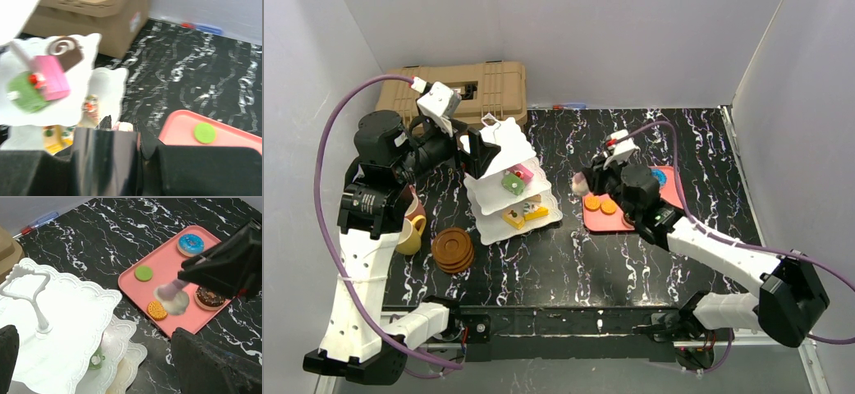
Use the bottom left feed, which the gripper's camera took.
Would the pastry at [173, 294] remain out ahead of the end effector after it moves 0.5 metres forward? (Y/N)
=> N
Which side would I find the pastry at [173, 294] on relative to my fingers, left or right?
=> right
